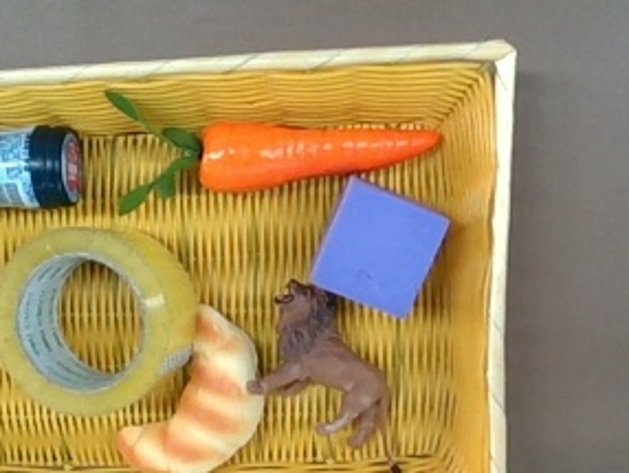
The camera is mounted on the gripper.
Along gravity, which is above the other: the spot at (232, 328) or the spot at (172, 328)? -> spot at (172, 328)
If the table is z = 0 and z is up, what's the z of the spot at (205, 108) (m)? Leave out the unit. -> 0.035
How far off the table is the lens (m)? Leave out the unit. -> 0.536
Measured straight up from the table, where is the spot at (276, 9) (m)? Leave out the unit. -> 0.000
